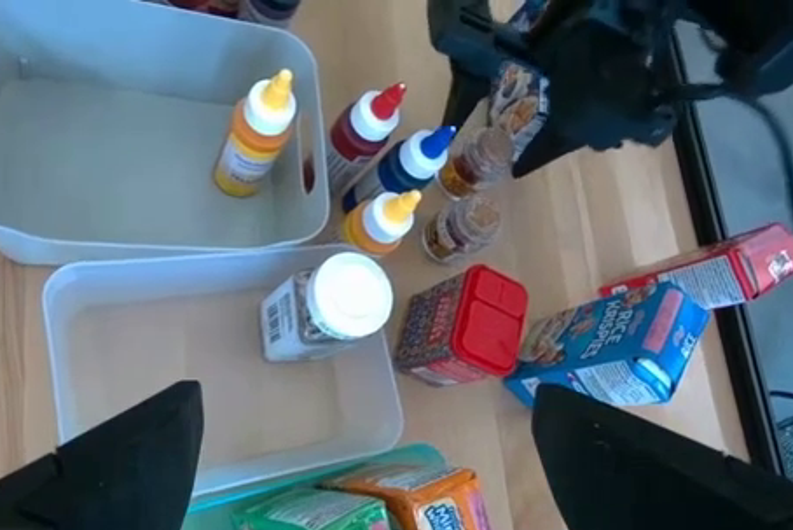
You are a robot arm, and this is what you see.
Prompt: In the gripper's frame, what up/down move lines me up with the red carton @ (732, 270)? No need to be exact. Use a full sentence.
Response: The TCP, moving up or down in the end effector's frame to center on the red carton @ (732, 270), needs to go 59 millimeters down.

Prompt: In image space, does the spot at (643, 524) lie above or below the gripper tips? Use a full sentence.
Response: The spot at (643, 524) appears below the gripper tips in the frame.

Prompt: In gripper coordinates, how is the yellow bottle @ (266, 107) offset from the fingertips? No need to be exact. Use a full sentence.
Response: The hand-frame displacement from the fingertips to the yellow bottle @ (266, 107) is 41 millimeters left, 51 millimeters up and 230 millimeters forward.

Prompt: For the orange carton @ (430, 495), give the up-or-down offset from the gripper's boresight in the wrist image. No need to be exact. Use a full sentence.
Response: The gripper's vertical error to the orange carton @ (430, 495), expressed in its own frame, is 112 millimeters down.

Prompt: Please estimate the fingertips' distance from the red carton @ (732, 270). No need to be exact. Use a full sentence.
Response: The distance separating the red carton @ (732, 270) from the fingertips is 413 millimeters.

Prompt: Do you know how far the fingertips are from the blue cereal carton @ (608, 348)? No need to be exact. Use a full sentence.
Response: From the end effector fingertips to the blue cereal carton @ (608, 348) it is 312 millimeters.

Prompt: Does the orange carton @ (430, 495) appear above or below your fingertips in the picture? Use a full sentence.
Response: The orange carton @ (430, 495) appears below the fingertips in the picture.

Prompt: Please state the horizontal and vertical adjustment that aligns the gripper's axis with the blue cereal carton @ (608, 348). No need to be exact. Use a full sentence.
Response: The sideways and vertical offset from the gripper's axis to the blue cereal carton @ (608, 348) is 176 millimeters right and 96 millimeters down.

